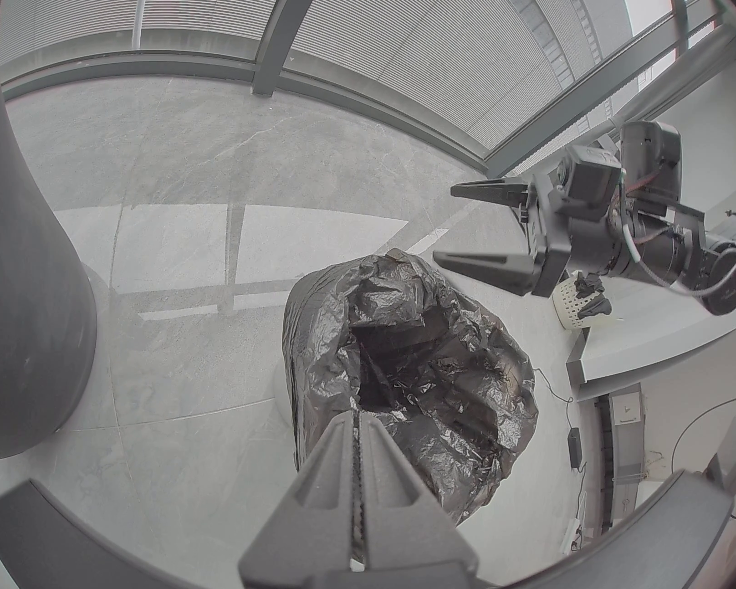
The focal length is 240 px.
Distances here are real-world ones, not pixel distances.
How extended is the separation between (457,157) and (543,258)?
141.9 centimetres

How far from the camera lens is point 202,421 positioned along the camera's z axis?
259 mm

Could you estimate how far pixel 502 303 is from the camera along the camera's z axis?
84.4cm

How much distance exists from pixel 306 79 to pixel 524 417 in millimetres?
1072

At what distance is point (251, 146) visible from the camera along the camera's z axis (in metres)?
0.473

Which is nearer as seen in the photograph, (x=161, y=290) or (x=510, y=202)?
(x=510, y=202)

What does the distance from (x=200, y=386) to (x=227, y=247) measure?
23.5 cm

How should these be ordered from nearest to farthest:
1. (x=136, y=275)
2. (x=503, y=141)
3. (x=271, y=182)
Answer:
(x=136, y=275)
(x=271, y=182)
(x=503, y=141)

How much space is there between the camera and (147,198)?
1.001 ft

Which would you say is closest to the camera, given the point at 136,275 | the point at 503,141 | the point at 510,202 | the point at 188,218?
the point at 510,202

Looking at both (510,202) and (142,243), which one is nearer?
(510,202)

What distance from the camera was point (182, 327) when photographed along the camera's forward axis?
0.288 metres

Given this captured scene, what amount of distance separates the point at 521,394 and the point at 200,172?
0.618 m

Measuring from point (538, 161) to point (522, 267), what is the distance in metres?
1.906

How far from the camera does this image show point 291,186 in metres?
0.494

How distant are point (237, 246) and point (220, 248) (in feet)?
0.098

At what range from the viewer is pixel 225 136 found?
0.443 m

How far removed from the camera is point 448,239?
0.779 m

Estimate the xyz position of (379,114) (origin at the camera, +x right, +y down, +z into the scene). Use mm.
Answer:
(57, -766, 853)

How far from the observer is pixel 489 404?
0.178m

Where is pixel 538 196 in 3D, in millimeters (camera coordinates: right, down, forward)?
(138, -78, 158)

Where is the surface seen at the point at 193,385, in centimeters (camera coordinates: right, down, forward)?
(-24.4, 13.0, 27.0)

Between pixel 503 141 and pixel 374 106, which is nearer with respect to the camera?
pixel 374 106
